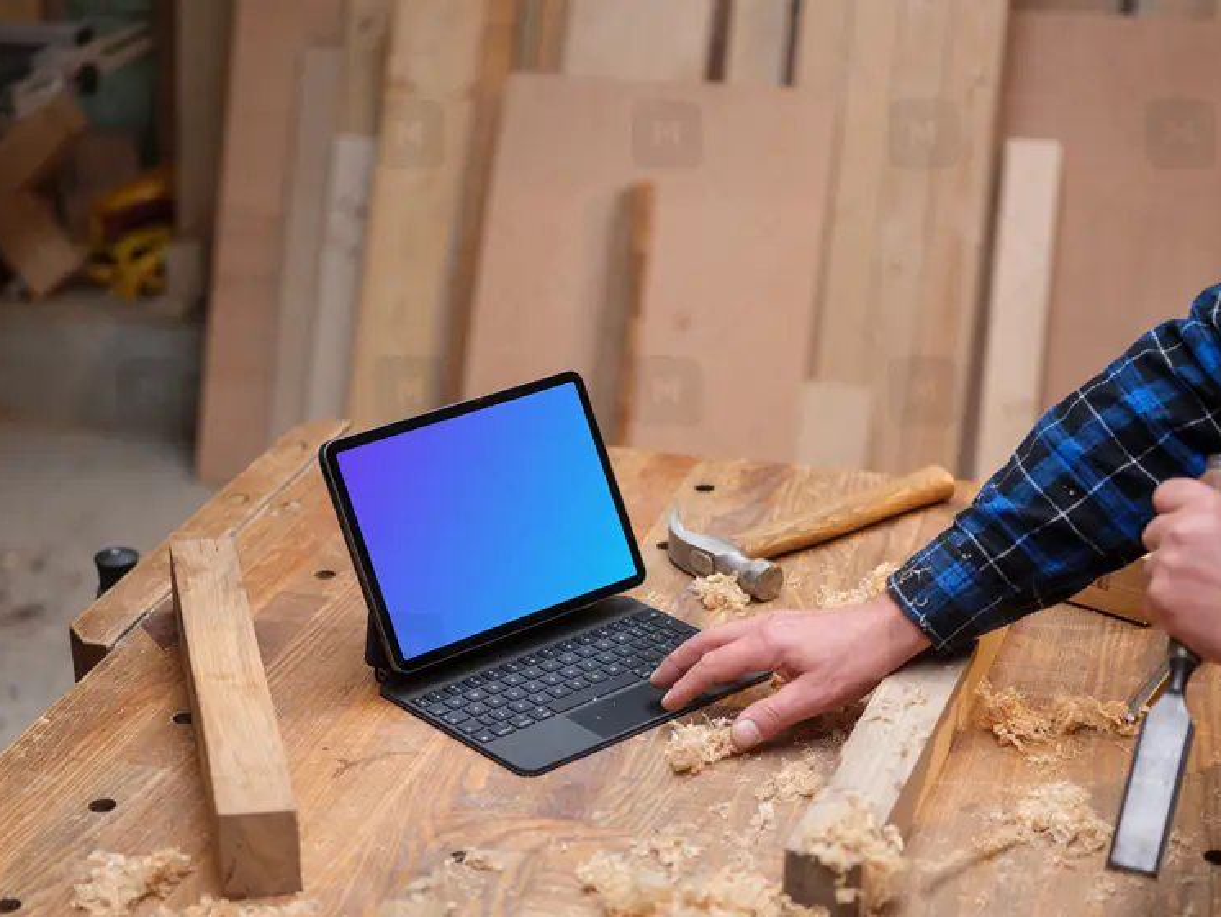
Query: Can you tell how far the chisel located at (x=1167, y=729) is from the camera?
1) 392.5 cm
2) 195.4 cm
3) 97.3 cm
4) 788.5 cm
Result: 2) 195.4 cm
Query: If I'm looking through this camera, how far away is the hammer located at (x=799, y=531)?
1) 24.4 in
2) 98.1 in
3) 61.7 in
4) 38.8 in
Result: 2) 98.1 in
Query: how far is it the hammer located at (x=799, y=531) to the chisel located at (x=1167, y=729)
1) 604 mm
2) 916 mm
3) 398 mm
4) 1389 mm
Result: 1) 604 mm
